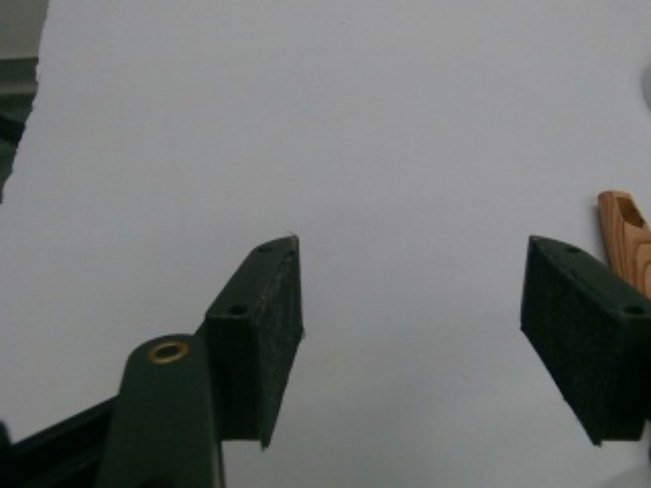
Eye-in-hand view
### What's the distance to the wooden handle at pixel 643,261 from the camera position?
162 mm

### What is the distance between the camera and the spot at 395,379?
148 mm

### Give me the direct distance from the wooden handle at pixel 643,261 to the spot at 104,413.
185 mm

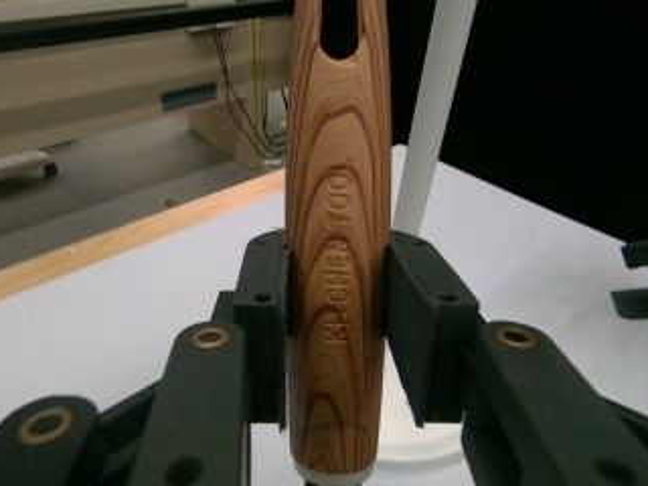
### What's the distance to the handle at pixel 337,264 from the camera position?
95 mm

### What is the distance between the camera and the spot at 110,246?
483 mm

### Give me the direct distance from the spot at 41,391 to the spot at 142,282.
132 mm

